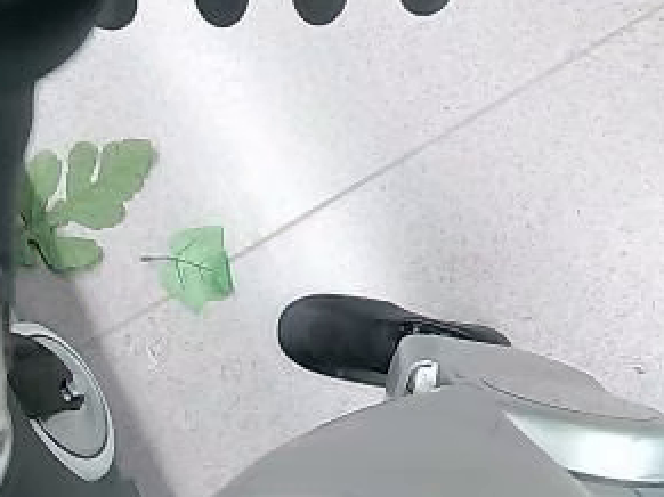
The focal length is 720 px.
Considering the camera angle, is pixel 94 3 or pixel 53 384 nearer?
pixel 94 3

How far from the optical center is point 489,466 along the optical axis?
0.199 metres

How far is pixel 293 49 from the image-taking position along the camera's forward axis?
0.653 metres

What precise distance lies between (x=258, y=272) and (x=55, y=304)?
19.3 centimetres

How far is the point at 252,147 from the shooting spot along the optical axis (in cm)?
64.7

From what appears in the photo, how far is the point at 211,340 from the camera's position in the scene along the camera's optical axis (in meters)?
0.635

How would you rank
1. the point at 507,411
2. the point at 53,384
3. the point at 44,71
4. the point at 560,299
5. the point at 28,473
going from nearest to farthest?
the point at 44,71, the point at 507,411, the point at 28,473, the point at 53,384, the point at 560,299

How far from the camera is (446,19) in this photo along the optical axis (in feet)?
2.124

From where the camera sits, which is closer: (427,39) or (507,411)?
(507,411)

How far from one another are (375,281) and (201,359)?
0.166 metres

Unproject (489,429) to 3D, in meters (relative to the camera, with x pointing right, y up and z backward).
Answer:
(0.048, -0.056, -0.240)

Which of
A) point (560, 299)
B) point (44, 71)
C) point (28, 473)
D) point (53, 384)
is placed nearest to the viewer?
point (44, 71)

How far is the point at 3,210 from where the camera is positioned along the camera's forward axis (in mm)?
65

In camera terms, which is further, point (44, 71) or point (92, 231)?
point (92, 231)

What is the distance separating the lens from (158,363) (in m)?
0.635

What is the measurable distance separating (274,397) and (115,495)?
0.153 meters

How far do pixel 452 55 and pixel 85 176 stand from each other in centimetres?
35.1

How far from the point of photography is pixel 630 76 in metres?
0.634

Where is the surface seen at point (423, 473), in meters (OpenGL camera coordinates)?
(0.021, -0.053, -0.182)

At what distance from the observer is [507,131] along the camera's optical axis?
2.084 feet

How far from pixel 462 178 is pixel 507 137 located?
0.051m

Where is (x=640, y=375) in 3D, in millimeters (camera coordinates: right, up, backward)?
(235, -96, -614)

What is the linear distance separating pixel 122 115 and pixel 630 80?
1.459 ft
